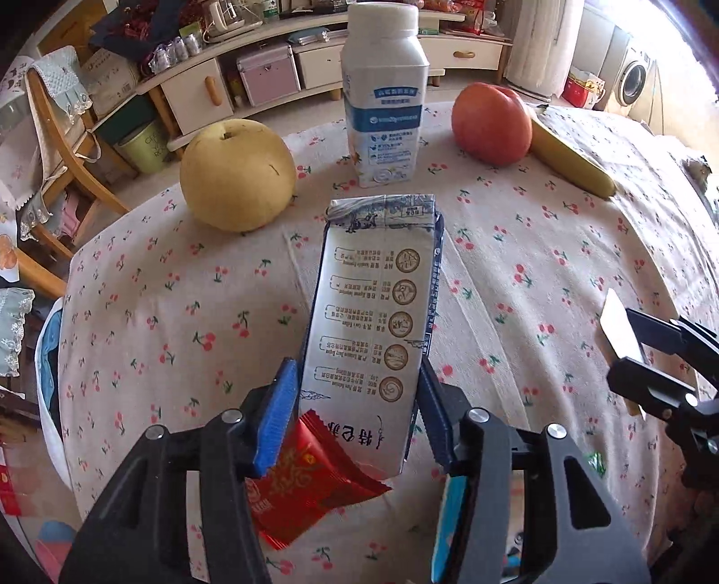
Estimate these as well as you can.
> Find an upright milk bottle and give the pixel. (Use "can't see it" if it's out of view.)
(384, 103)
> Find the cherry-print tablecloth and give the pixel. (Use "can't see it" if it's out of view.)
(157, 292)
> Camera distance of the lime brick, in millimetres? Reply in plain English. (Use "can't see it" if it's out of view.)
can't see it
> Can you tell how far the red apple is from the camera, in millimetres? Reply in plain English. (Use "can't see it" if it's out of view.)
Estimated at 166 mm.
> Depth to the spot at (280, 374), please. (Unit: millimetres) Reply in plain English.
102 mm, roughly.
